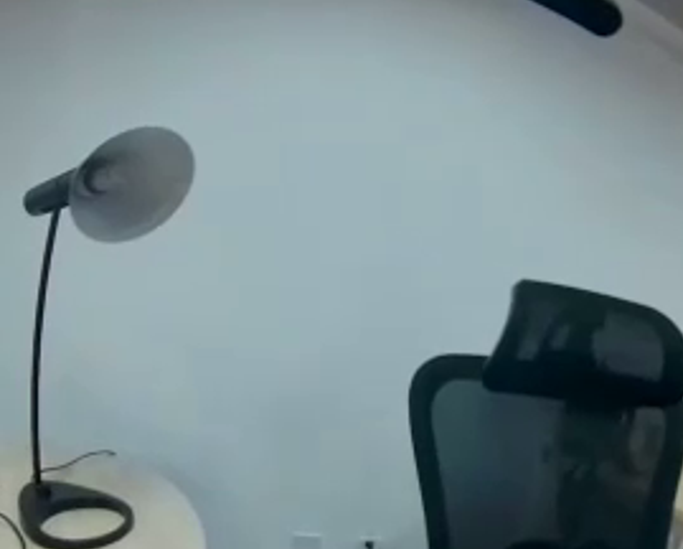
The z-distance from the camera to the surface at 470,318 is 102 cm.
Seen from the camera, the surface at 354,461 lies at a depth of 93 cm.
The surface at 458,364 has a depth from the camera of 46 cm.
Looking through the camera, the surface at 417,166 is about 108 cm away.
